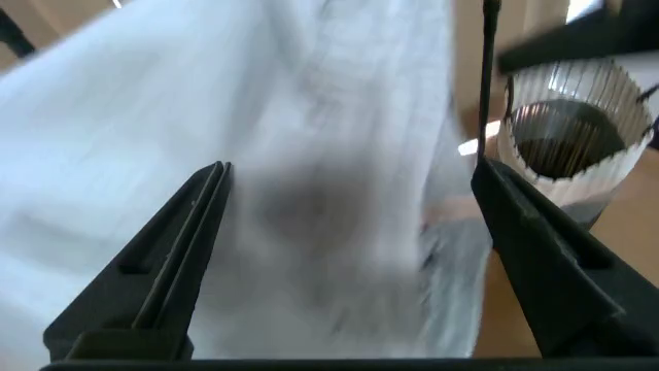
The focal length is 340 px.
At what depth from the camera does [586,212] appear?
0.89 metres

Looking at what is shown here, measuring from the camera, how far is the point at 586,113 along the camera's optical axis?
1.03 meters

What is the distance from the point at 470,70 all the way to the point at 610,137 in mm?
458

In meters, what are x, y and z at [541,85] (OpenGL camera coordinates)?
(0.630, 0.303, -0.982)

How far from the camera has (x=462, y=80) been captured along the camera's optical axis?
1085mm

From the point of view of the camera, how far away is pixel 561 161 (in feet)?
3.69

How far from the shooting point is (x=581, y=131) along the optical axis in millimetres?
1065

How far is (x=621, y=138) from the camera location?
0.96 meters

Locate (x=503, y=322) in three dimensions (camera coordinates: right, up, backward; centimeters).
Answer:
(49.0, -37.9, -93.1)

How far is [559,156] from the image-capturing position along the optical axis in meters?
1.12

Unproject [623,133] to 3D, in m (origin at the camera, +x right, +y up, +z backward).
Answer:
(0.840, 0.153, -0.942)

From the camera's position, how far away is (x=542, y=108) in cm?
105.0

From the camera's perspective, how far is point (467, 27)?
968mm
